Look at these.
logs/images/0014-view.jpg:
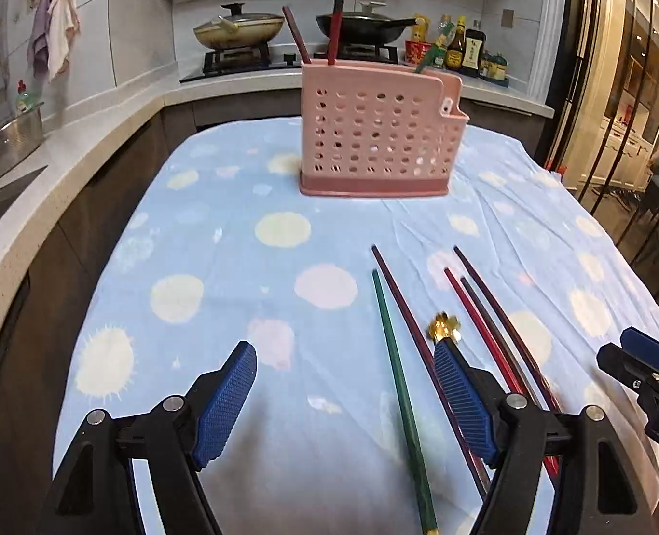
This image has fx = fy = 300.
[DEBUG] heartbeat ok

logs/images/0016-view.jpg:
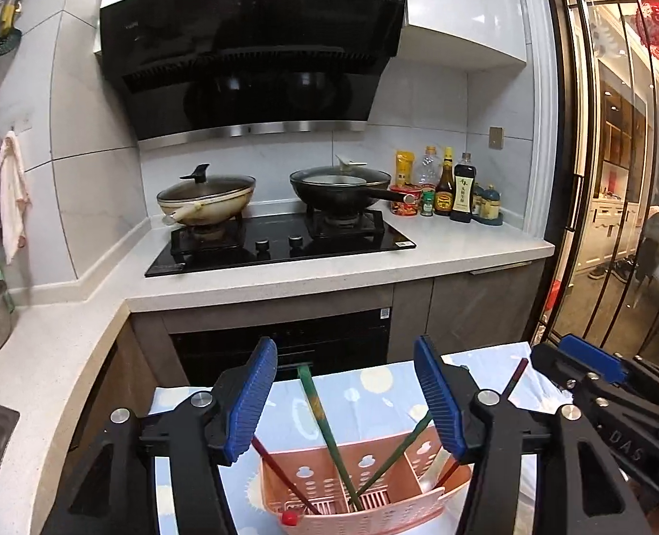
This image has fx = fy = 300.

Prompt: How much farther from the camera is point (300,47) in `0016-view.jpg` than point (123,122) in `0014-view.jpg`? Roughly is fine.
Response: 233mm

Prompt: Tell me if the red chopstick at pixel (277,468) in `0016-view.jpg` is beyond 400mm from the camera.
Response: no

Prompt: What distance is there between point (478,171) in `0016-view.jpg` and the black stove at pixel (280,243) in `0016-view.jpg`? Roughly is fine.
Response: 954mm

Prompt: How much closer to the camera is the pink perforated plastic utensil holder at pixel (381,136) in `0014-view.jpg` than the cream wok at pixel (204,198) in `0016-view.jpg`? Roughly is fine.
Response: 457mm

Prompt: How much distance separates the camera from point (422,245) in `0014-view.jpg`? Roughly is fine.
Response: 273mm

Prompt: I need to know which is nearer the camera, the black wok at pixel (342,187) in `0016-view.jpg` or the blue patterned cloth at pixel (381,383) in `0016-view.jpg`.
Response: the blue patterned cloth

